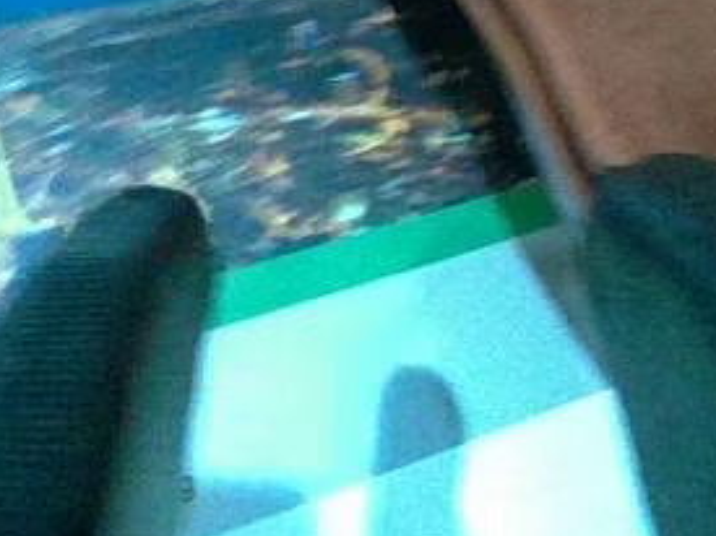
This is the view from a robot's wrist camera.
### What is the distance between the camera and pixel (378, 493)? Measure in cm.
17.8

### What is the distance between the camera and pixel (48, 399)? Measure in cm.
6.7

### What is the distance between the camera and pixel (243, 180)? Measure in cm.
18.3

